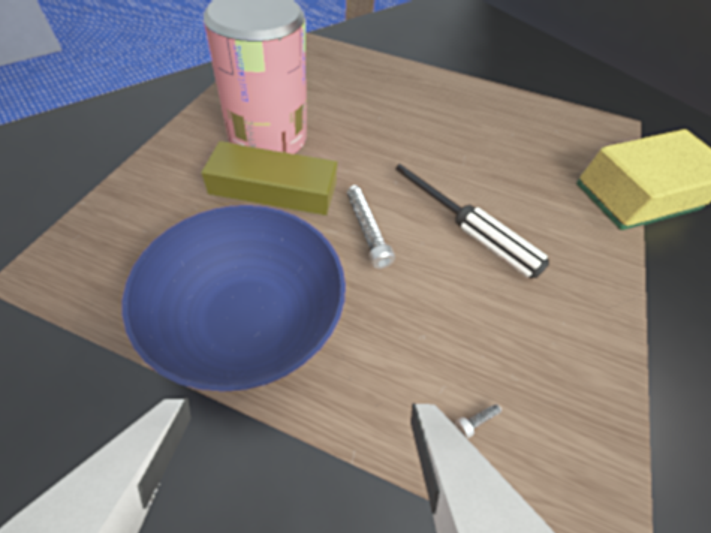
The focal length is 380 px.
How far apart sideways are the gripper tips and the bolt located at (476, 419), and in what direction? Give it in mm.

Right: 95 mm

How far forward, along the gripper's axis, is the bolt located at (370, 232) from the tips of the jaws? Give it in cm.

Around 19.1 cm

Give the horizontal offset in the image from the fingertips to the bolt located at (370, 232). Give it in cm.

Right: 3.8 cm

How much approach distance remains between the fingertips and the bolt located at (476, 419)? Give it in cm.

Around 8.2 cm

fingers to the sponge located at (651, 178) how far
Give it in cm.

Around 34.5 cm

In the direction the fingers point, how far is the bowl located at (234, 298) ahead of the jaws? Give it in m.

Around 0.147 m

